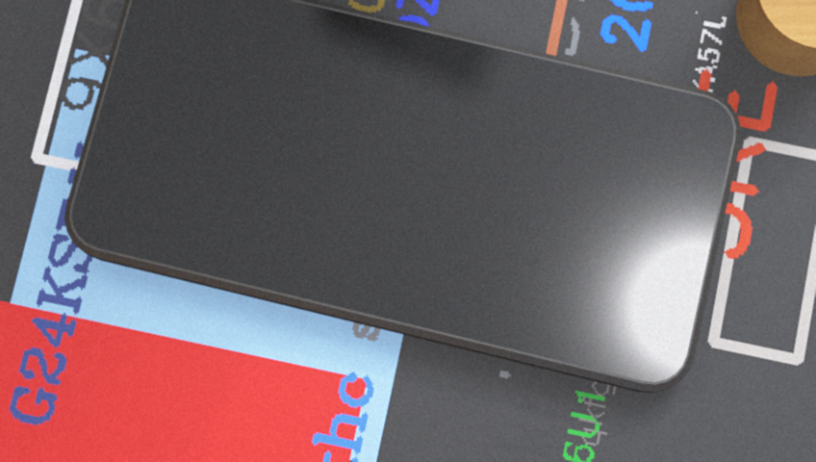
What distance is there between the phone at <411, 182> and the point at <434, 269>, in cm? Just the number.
2.0
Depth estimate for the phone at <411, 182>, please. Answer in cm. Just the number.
32.4
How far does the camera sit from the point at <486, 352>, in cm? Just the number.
32.0
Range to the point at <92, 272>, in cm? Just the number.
33.1
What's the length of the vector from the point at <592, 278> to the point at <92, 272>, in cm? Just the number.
11.2
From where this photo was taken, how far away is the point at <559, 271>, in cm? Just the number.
32.0
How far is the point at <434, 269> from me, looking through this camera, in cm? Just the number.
32.1
